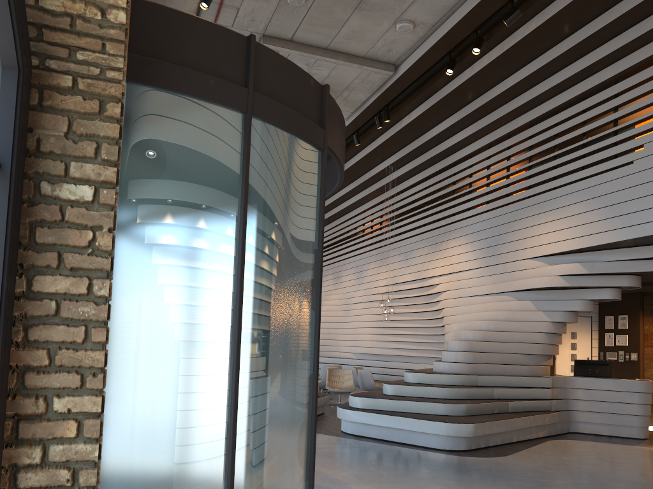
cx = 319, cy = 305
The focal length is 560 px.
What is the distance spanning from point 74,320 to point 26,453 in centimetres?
49

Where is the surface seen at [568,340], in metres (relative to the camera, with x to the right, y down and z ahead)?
(5.04, 0.71, 11.39)

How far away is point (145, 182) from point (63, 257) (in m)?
0.57

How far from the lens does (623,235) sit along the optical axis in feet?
25.5

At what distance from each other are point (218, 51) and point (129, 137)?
0.62 meters

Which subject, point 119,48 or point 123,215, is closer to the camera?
point 119,48

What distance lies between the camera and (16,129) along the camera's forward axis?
6.08ft

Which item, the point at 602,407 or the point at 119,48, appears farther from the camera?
the point at 602,407

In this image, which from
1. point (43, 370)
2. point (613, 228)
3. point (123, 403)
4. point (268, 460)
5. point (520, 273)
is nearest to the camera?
point (43, 370)

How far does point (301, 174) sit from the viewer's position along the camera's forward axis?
3018 mm

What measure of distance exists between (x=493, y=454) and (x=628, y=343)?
18.5 ft

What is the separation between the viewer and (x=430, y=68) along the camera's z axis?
31.6 feet

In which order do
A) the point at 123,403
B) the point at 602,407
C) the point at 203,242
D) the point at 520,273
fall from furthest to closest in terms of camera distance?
1. the point at 520,273
2. the point at 602,407
3. the point at 203,242
4. the point at 123,403

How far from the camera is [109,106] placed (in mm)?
2113

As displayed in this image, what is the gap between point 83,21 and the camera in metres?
1.94

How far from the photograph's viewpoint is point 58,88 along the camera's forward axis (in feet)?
6.78

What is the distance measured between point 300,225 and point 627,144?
6.71 metres

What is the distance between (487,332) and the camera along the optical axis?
9.36 meters

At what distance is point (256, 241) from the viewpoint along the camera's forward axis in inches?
108

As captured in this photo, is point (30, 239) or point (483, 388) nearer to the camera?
point (30, 239)

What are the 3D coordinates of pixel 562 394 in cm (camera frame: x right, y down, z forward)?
(394, 145, 915)

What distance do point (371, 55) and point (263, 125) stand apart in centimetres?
745

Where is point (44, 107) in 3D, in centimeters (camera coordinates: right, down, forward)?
(-100, -72, 205)
